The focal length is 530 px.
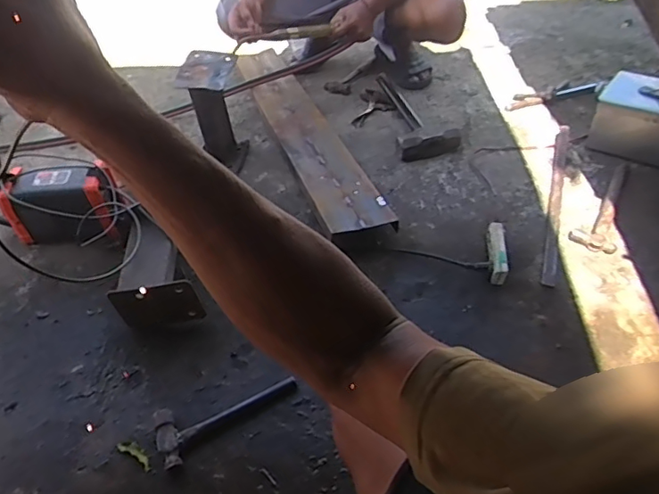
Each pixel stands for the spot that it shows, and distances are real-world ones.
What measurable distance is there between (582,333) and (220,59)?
0.990 meters

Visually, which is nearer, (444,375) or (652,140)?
(444,375)

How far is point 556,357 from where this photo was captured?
3.037 ft

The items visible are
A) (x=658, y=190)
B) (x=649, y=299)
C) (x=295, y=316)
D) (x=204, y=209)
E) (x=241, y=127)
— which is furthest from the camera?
(x=241, y=127)

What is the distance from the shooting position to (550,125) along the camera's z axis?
131.3cm

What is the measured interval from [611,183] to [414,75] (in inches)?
27.77

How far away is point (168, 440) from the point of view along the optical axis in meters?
0.881

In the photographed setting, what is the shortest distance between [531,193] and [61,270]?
1055 mm

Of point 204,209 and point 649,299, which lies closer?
point 204,209

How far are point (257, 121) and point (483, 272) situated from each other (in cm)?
81.2

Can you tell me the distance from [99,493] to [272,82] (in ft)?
3.923

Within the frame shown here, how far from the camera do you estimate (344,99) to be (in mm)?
1571

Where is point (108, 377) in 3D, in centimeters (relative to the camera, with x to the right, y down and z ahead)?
(-42.3, 25.0, 99.0)

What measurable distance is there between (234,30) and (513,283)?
89.5 centimetres

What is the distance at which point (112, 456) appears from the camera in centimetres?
89.8

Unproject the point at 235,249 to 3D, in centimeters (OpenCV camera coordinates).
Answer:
(-5.5, 0.1, 30.8)

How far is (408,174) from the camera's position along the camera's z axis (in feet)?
4.225

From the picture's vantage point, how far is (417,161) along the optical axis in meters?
1.310

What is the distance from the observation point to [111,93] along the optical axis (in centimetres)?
25.3

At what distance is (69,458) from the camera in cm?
89.9

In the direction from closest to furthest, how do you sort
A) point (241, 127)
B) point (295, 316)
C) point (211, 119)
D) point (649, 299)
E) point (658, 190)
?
point (295, 316) < point (649, 299) < point (658, 190) < point (211, 119) < point (241, 127)

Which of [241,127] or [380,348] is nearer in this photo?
[380,348]

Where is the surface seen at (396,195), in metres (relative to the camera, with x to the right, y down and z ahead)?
(0.153, -0.119, 1.238)
